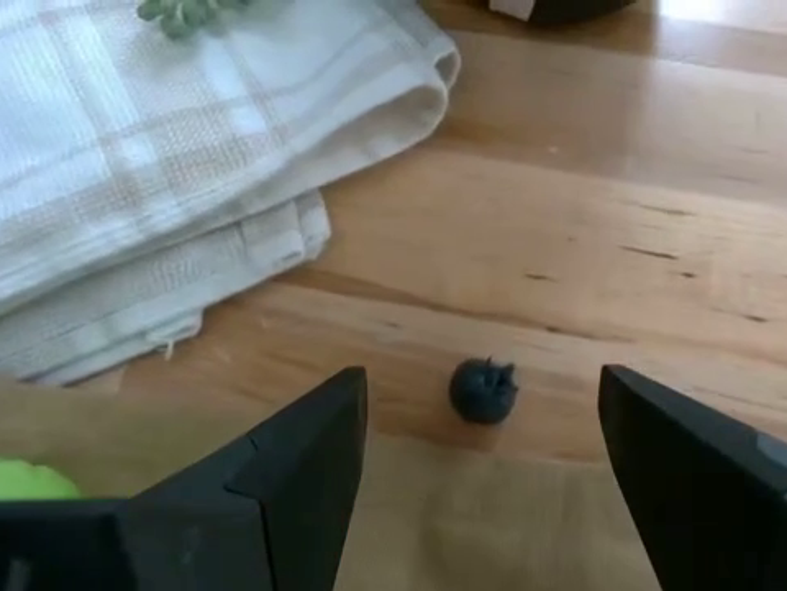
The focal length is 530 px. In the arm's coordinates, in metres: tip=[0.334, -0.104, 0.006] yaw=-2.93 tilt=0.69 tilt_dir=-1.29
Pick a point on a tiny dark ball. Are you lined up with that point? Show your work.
Tiny dark ball: at (482, 391)
Where the gripper would land if lowered straight down: (487, 393)
Gap right in the picture: about -0.001 m
Gap up in the picture: about 0.000 m
Picture right, in the arm's axes = (cos(yaw), sin(yaw)) = (cos(-2.93), sin(-2.93)) = (-0.978, -0.210)
Picture up, in the arm's axes = (-sin(yaw), cos(yaw)) = (0.210, -0.978)
Move = gap right * picture right + gap up * picture up = -0.001 * (-0.978, -0.210) + 0.000 * (0.210, -0.978) = (0.001, 0.000) m
New position = tip + move = (0.334, -0.104) + (0.001, 0.000) = (0.335, -0.104) m
Distance to move = sqrt(0.001^2 + 0.000^2) = 0.001 m
Lined up (within 0.02 m)? 0.001 < 0.02, so yes
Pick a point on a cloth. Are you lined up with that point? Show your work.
Cloth: at (113, 145)
Where the gripper would land if lowered straight down: (487, 393)
Gap right in the picture: about -0.086 m
Gap up in the picture: about 0.055 m
Picture right, in the arm's axes = (cos(yaw), sin(yaw)) = (cos(-2.93), sin(-2.93)) = (-0.978, -0.210)
Picture up, in the arm's axes = (-sin(yaw), cos(yaw)) = (0.210, -0.978)
Move = gap right * picture right + gap up * picture up = -0.086 * (-0.978, -0.210) + 0.055 * (0.210, -0.978) = (0.096, -0.036) m
New position = tip + move = (0.334, -0.104) + (0.096, -0.036) = (0.430, -0.140) m
Distance to move = sqrt(0.096^2 + (-0.036)^2) = 0.103 m
Lined up (within 0.02 m)? 0.103 >= 0.02, so no
